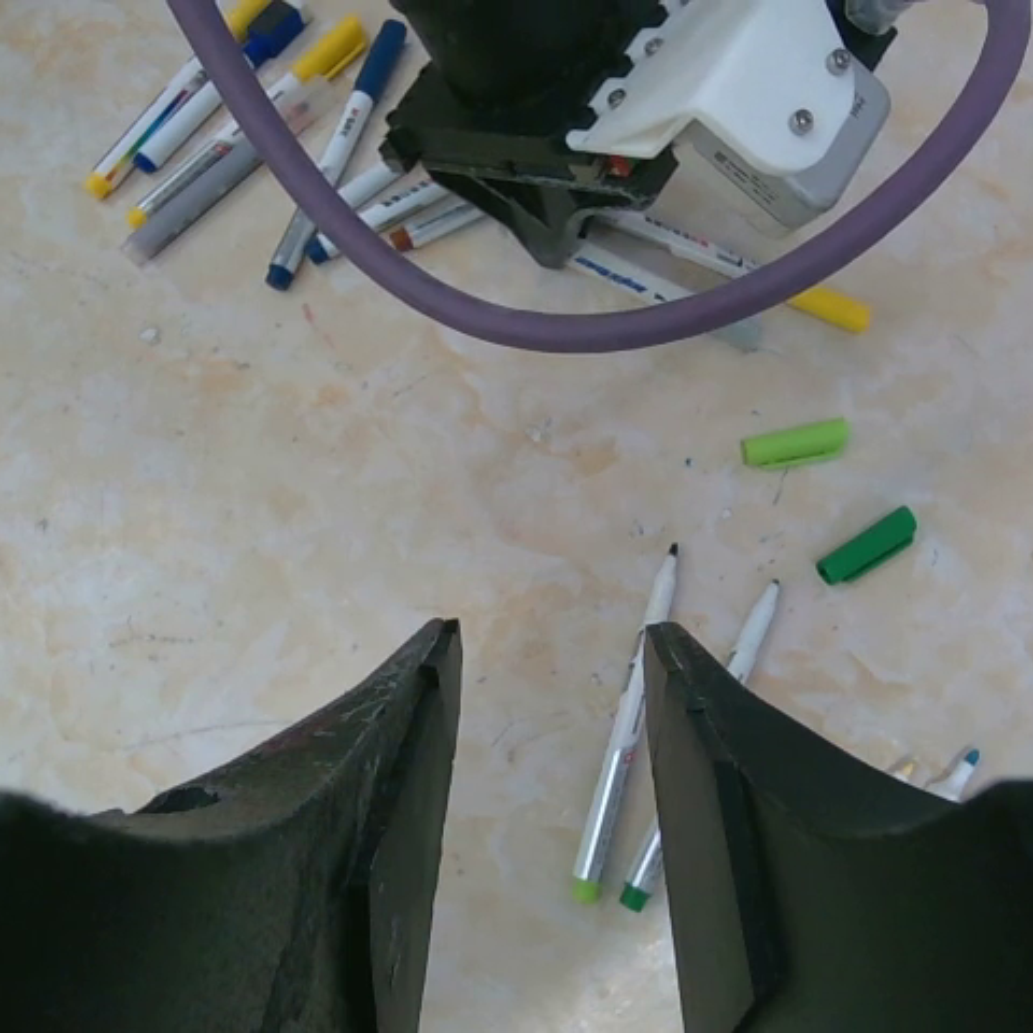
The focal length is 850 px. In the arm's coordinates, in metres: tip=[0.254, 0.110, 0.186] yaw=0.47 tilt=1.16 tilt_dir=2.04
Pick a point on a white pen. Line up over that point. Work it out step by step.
White pen: pixel (623, 747)
Spot straight below the gripper: (556, 709)
Gap right in the image ≈ 0.024 m
Gap up in the image ≈ -0.014 m
Image right, in the arm's axes = (cos(yaw), sin(yaw)) = (cos(0.47), sin(0.47)) = (0.892, 0.453)
Image up, in the arm's axes = (-sin(yaw), cos(yaw)) = (-0.453, 0.892)
Move = gap right * image right + gap up * image up = 0.024 * (0.892, 0.453) + (-0.014) * (-0.453, 0.892) = (0.028, -0.002) m
New position = tip + move = (0.254, 0.110) + (0.028, -0.002) = (0.282, 0.108) m
Distance to move = sqrt(0.028^2 + (-0.002)^2) = 0.028 m
Lined up before the move (within 0.02 m)? 0.028 >= 0.02, so no
